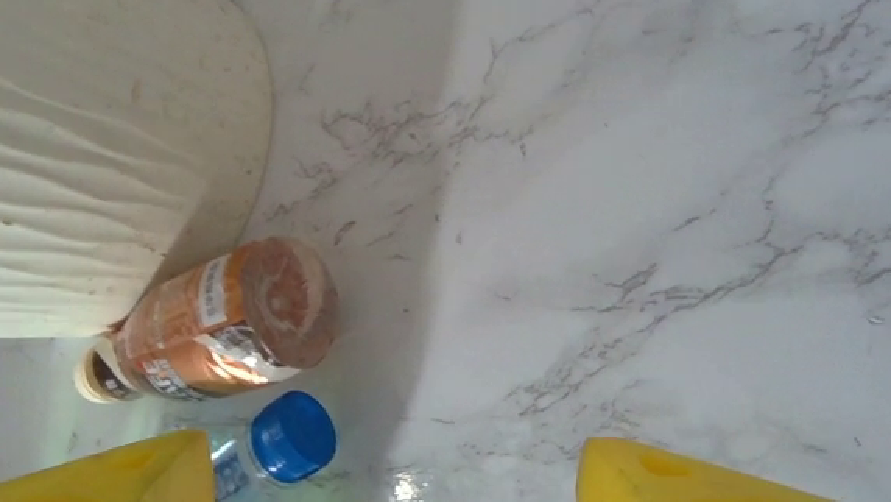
> As a diptych made by cutting this image in two, which panel shows the blue cap at x=293, y=435, right or left?
left
> If the items were listed from top to bottom as they appear in the image, would the blue cap at x=293, y=435 come after the copper-brown bottle at x=229, y=318?
yes
